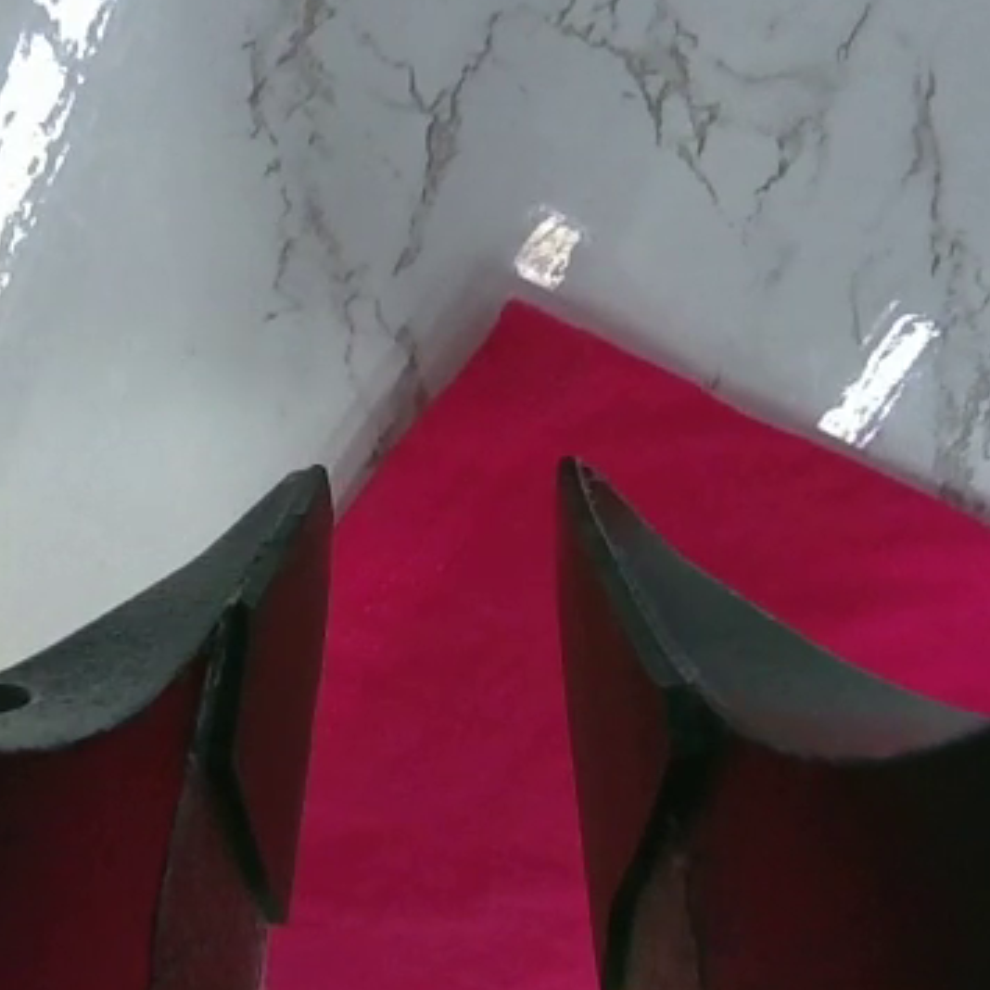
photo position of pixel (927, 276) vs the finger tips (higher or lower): higher
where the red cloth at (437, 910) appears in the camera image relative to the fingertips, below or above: below
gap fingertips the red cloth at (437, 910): 11.4cm
